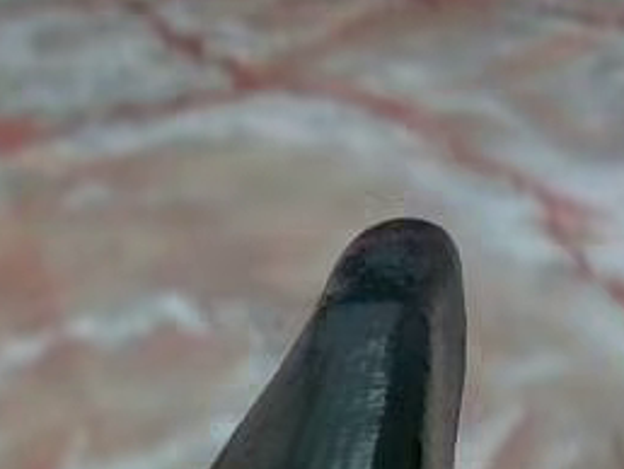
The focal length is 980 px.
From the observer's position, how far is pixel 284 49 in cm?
48.7

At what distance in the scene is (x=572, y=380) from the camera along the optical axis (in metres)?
0.233

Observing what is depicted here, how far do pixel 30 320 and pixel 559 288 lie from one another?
149 mm

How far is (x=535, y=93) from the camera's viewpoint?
0.398m

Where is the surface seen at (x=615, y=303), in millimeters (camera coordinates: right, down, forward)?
(82, 19, 258)

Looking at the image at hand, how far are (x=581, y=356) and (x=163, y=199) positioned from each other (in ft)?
0.552

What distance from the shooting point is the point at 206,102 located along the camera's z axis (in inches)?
17.01

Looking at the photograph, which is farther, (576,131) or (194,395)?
(576,131)

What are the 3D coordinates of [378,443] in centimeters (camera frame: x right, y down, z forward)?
(0.4, 1.3, 6.3)

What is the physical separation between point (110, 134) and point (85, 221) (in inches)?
3.02

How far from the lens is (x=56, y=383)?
26.1 centimetres

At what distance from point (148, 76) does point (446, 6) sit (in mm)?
168

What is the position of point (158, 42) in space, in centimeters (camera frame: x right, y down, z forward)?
(-8.0, -10.2, 52.5)

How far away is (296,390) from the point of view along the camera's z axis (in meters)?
0.070

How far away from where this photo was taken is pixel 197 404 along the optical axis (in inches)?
9.63

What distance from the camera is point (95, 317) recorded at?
0.940 ft

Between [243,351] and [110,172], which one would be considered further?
[110,172]

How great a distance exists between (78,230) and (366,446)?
0.286 m

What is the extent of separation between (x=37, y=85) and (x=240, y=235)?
20.8cm

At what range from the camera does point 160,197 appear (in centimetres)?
35.3
